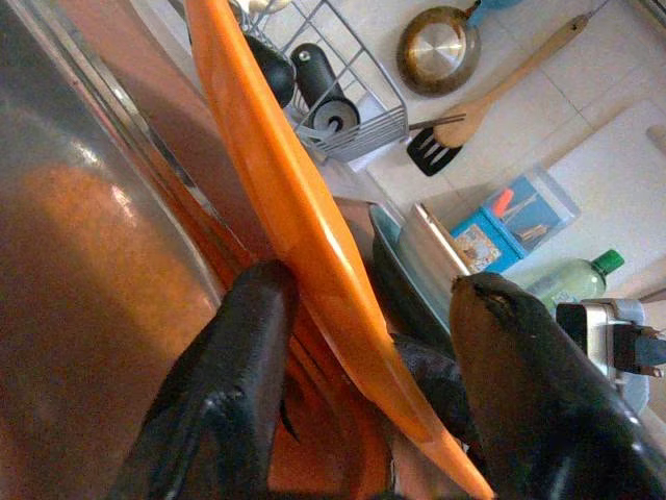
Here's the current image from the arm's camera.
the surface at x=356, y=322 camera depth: 8.8 centimetres
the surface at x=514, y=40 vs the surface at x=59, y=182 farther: the surface at x=514, y=40
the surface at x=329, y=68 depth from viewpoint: 55.8 centimetres
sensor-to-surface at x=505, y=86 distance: 69.0 centimetres
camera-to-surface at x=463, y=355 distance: 9.1 centimetres
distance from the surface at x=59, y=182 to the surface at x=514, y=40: 73.2 centimetres
